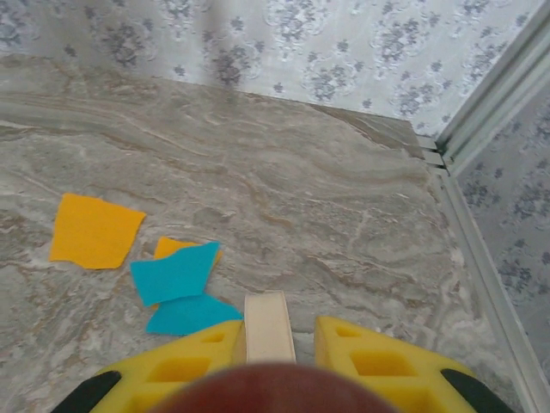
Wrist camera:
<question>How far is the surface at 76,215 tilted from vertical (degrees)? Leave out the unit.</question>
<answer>89</answer>
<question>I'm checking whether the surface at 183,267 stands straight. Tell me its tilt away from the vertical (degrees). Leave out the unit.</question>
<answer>79</answer>
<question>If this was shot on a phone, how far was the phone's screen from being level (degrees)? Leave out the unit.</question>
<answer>38</answer>
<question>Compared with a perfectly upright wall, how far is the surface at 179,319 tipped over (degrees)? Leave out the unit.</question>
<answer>87</answer>
